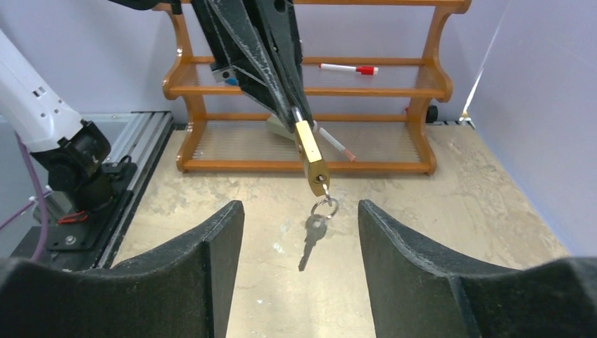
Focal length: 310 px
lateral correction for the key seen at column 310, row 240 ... right
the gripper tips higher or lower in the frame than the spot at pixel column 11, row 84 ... lower
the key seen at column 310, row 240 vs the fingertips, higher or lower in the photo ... lower
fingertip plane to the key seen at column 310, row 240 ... 0.140 m
